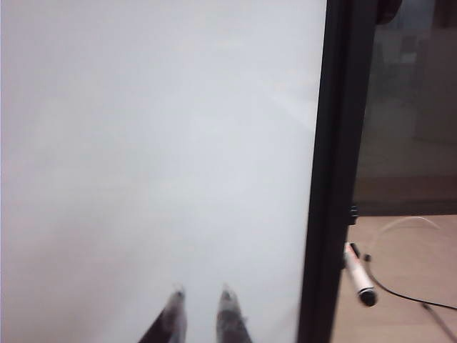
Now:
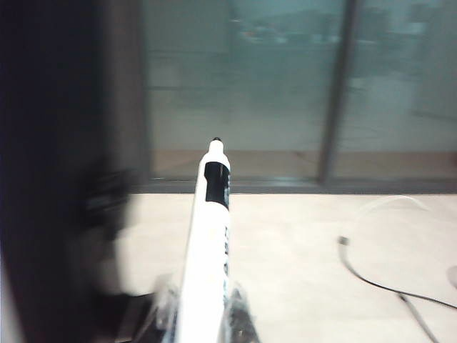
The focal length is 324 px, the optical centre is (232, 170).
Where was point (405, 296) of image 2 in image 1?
[428, 305]
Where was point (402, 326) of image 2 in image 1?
[428, 329]
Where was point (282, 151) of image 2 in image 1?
hidden
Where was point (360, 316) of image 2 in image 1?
[390, 323]
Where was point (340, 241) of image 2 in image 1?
[365, 259]
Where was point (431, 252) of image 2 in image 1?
[446, 265]
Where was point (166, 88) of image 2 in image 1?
hidden
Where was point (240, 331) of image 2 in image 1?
moved
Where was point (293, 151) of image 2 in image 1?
hidden
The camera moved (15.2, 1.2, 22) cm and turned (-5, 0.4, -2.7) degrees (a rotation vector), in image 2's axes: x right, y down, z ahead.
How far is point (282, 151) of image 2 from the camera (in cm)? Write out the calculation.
Match in image 1: hidden, so can't triangulate
Depth by eye: about 176.1 cm
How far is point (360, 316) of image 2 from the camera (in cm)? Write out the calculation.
Match in image 1: (390, 323)
Lens distortion: small
Corrected for the turn = (390, 323) rotated by (5, -0.4, 2.7) degrees = (375, 296)
Disparity in y = 296 - 316 = -20 px
Pixels from centre = 296 - 170 = 126 px
Depth = (focal length * move down - pixels from centre * move ahead) / disparity = (324 * 1.2 - 126 * 22) / (-20) = (388.8 - 2772) / (-20) = -2383.2 / (-20) = 119.2 cm
